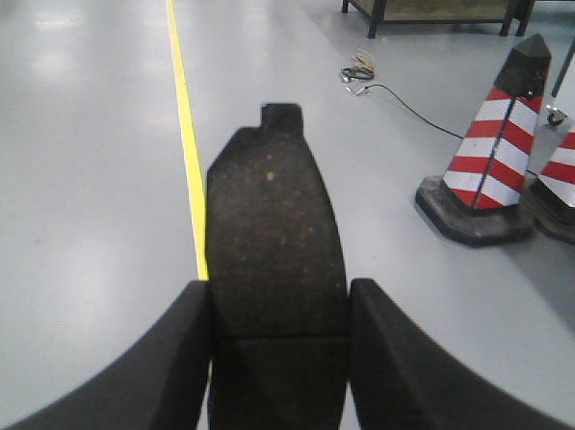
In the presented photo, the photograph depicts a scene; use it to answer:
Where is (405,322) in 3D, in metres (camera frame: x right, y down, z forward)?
(0.026, 0.024, 0.106)

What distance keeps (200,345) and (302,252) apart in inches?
1.29

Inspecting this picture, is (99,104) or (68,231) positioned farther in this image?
(99,104)

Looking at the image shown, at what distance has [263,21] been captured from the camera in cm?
356.8

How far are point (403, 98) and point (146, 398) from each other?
2720mm

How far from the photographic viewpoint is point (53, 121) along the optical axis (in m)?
2.161

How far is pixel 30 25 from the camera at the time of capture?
3.175 metres

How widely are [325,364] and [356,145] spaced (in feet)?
6.950

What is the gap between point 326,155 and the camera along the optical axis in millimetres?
2097

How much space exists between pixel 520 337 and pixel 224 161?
1484 millimetres

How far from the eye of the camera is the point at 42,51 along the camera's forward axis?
9.251 ft

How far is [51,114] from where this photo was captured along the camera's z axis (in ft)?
7.251

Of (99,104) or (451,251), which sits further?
(99,104)

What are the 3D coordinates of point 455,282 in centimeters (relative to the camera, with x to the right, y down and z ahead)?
(53.6, 21.5, 154.6)

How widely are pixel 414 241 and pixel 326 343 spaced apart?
1623mm

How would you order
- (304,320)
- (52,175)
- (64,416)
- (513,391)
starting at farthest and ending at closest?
1. (52,175)
2. (513,391)
3. (304,320)
4. (64,416)

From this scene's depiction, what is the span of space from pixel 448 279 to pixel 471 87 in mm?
1685

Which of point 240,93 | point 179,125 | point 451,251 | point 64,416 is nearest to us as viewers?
point 64,416

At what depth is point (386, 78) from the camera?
9.330 feet

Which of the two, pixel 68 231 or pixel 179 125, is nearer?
pixel 68 231

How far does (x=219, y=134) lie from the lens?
7.142 ft

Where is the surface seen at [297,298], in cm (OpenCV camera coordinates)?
(0.2, 2.1, 11.9)

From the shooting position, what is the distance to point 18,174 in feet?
5.976
